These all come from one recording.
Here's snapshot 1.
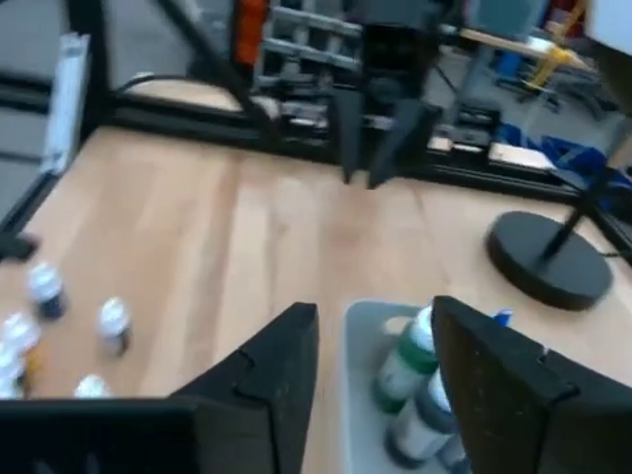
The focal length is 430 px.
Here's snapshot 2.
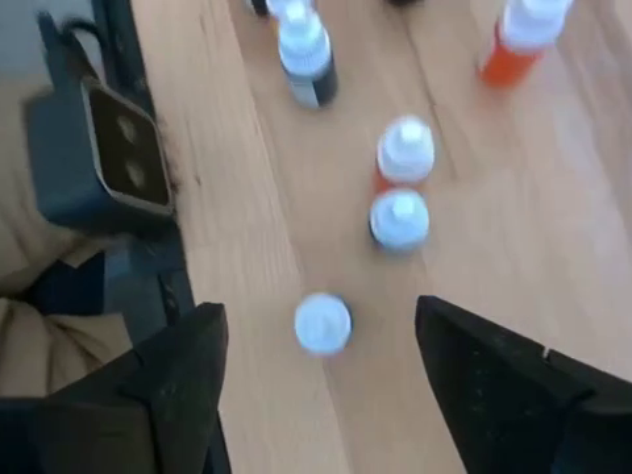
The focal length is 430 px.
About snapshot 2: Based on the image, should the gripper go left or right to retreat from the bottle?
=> Left.
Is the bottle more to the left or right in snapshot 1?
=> Right.
